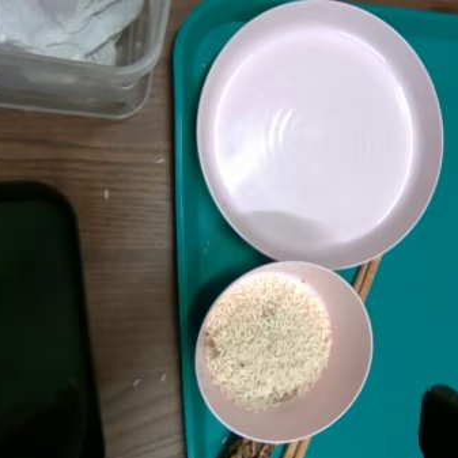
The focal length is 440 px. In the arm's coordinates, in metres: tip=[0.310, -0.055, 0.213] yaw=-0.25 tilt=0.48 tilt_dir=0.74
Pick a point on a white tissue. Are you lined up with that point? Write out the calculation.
White tissue: at (67, 29)
Going straight down, the gripper lands at: (164, 275)
Offset right in the image: about -0.058 m
Offset up in the image: about 0.145 m
Image right, in the arm's axes = (cos(yaw), sin(yaw)) = (cos(-0.25), sin(-0.25)) = (0.969, -0.247)
Image up, in the arm's axes = (-sin(yaw), cos(yaw)) = (0.247, 0.969)
Move = offset right * image right + offset up * image up = -0.058 * (0.969, -0.247) + 0.145 * (0.247, 0.969) = (-0.020, 0.155) m
Goal = tip + move = (0.310, -0.055) + (-0.020, 0.155) = (0.290, 0.100) m
Length of the move = sqrt((-0.020)^2 + 0.155^2) = 0.156 m
Lined up (within 0.02 m)? 0.156 >= 0.02, so no
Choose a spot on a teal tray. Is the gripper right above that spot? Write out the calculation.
Teal tray: at (450, 301)
Going straight down, the gripper lands at: (164, 275)
Offset right in the image: about 0.236 m
Offset up in the image: about -0.026 m
Image right, in the arm's axes = (cos(yaw), sin(yaw)) = (cos(-0.25), sin(-0.25)) = (0.969, -0.247)
Image up, in the arm's axes = (-sin(yaw), cos(yaw)) = (0.247, 0.969)
Move = offset right * image right + offset up * image up = 0.236 * (0.969, -0.247) + (-0.026) * (0.247, 0.969) = (0.222, -0.083) m
Goal = tip + move = (0.310, -0.055) + (0.222, -0.083) = (0.532, -0.138) m
Length of the move = sqrt(0.222^2 + (-0.083)^2) = 0.237 m
Lined up (within 0.02 m)? 0.237 >= 0.02, so no
